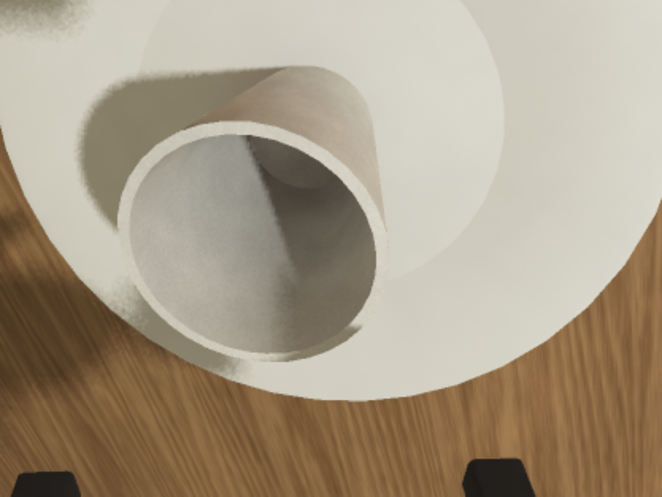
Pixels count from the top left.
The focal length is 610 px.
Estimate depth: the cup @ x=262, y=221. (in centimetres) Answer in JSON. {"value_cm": 20.8}
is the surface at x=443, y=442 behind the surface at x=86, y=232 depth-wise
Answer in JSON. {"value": true}
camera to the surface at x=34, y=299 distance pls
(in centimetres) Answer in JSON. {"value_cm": 28.8}
